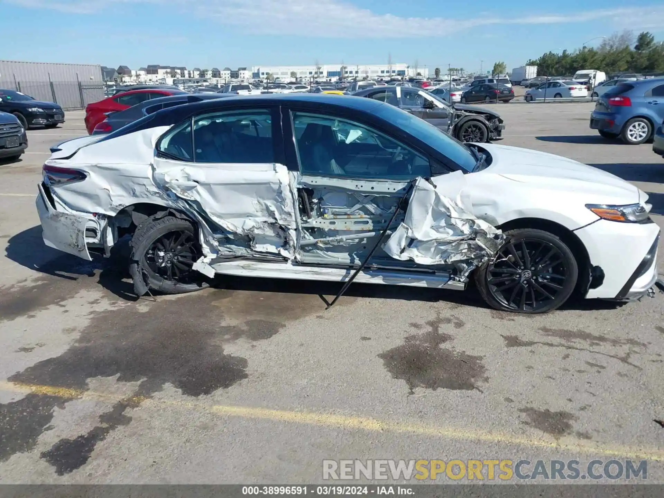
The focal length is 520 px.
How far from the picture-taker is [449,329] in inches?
161

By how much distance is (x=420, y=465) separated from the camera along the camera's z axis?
8.93 feet

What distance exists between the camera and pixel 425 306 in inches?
176

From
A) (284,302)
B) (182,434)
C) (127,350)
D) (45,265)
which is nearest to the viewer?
(182,434)

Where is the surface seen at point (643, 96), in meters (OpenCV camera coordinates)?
(7.68, -3.77, 12.87)

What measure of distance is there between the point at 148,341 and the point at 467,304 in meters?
2.63

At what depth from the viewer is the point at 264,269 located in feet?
14.6

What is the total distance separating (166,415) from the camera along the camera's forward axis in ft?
10.3

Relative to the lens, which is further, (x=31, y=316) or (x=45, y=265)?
(x=45, y=265)

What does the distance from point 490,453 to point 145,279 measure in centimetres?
319

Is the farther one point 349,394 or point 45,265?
point 45,265

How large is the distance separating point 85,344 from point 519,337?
3302 millimetres

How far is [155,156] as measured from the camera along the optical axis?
14.8 feet

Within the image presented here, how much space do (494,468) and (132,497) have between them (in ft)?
5.96

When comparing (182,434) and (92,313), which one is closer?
(182,434)

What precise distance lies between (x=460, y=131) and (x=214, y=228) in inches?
384

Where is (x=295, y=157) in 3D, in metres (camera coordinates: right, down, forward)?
(-0.30, -0.75, 4.28)

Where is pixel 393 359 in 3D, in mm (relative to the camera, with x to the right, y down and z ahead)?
(436, 781, 3688)

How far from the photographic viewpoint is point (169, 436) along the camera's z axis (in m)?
2.96

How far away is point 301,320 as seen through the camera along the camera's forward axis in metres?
4.30

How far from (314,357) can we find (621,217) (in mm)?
2516

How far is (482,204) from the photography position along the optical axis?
3969mm

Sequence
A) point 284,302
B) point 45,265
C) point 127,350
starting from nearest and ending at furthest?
point 127,350
point 284,302
point 45,265
